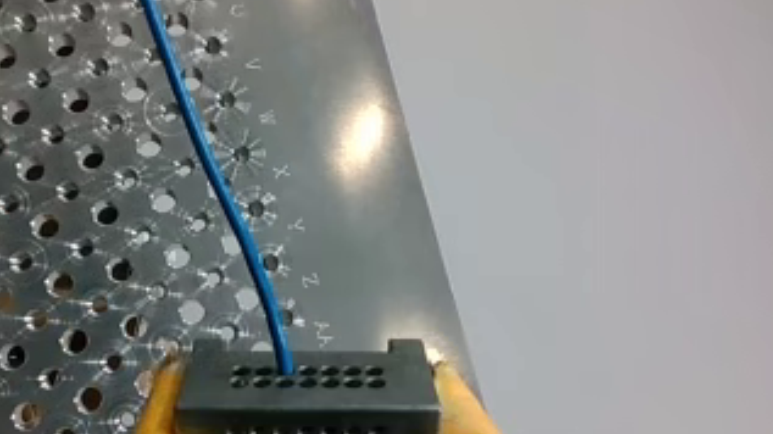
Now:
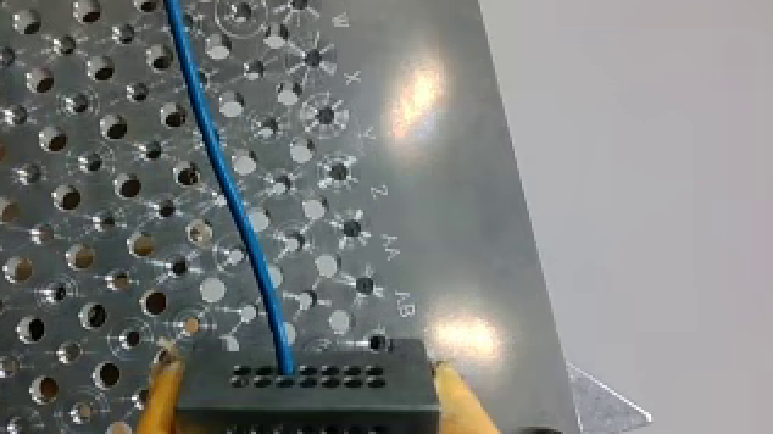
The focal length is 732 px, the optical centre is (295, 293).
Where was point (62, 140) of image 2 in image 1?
[39, 169]
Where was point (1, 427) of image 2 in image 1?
out of view
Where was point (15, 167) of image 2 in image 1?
out of view
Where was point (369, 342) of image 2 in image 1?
hidden
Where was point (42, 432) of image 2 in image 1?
out of view
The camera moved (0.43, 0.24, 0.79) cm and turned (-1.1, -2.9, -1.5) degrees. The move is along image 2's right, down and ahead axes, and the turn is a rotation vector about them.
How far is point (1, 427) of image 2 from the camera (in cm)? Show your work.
In image 1: out of view, so can't triangulate
Depth ≈ 23.7 cm
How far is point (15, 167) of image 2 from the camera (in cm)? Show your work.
In image 1: out of view, so can't triangulate
Depth ≈ 24.2 cm
